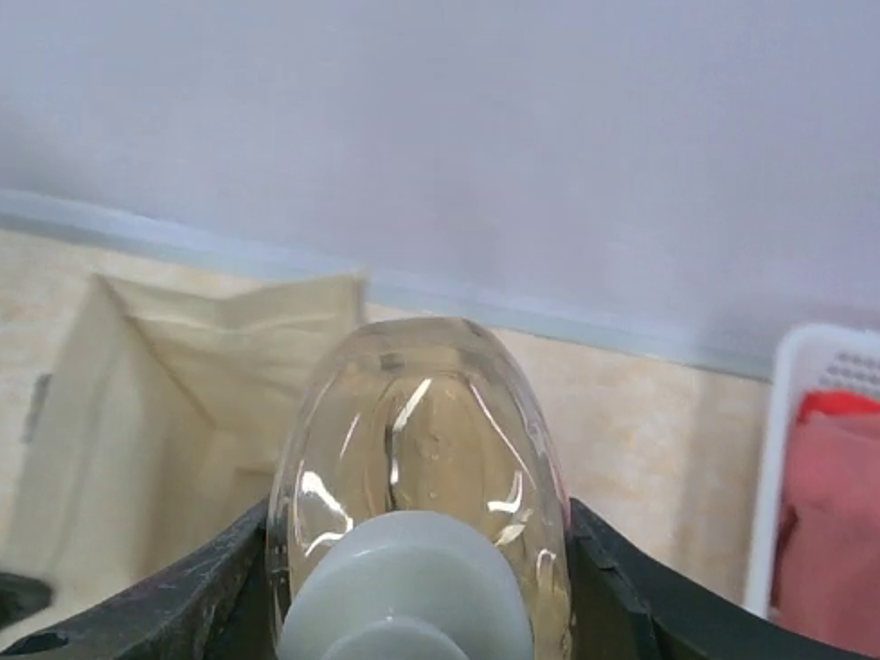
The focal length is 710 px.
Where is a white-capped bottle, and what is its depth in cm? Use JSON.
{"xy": [382, 626], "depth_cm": 8.1}
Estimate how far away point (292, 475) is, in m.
0.122
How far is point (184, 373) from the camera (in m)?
0.374
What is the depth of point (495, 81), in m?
0.470
